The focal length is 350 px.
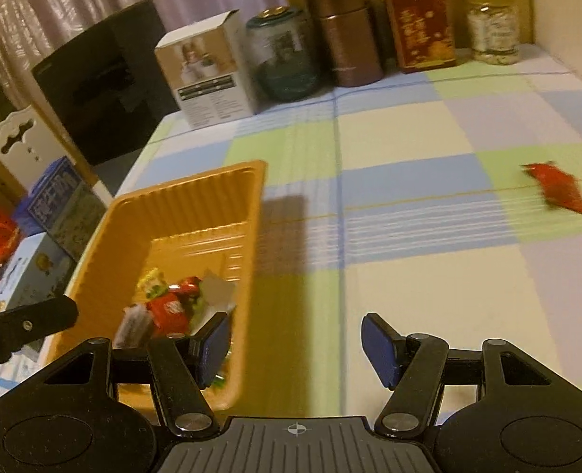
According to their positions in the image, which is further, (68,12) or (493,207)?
(68,12)

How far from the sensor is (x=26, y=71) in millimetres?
1431

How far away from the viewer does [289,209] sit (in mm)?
417

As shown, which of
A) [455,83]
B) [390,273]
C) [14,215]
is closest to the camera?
[390,273]

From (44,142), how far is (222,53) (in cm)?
116.9

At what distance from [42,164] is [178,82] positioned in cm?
103.5

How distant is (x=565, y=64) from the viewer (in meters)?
0.457

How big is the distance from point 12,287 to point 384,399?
830 mm

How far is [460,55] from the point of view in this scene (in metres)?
0.572

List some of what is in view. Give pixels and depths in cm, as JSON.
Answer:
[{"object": "red candy", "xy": [557, 187], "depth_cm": 27.5}]

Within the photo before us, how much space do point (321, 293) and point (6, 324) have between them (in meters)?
0.257

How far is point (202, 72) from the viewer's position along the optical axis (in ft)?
1.816

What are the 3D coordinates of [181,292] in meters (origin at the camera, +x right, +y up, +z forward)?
(-0.109, -0.056, 0.337)

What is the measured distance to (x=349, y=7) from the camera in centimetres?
49.1

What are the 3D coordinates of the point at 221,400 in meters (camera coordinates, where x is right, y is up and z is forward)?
(-0.044, -0.105, 0.205)

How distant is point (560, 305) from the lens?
229 millimetres

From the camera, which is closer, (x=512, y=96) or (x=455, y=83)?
(x=512, y=96)

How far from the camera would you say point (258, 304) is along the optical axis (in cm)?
33.6
